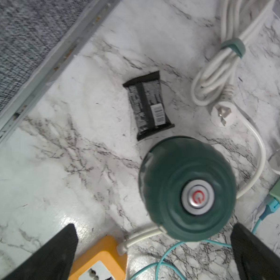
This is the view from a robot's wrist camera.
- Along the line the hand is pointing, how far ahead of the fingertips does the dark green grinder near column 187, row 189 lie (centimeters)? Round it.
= 3
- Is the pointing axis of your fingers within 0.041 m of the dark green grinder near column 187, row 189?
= Yes
